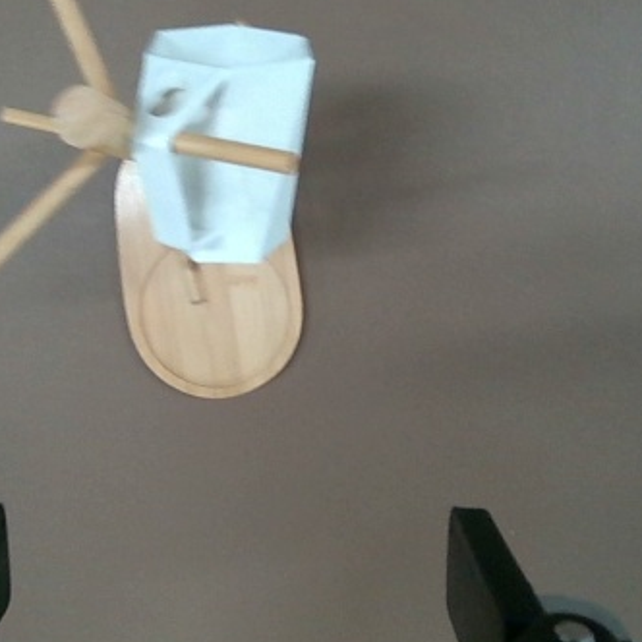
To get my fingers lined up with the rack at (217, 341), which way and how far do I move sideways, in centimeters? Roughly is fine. left 4 centimeters
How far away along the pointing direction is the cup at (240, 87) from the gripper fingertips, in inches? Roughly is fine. approx. 7 inches
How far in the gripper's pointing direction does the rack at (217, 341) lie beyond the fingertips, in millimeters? approx. 421 millimeters
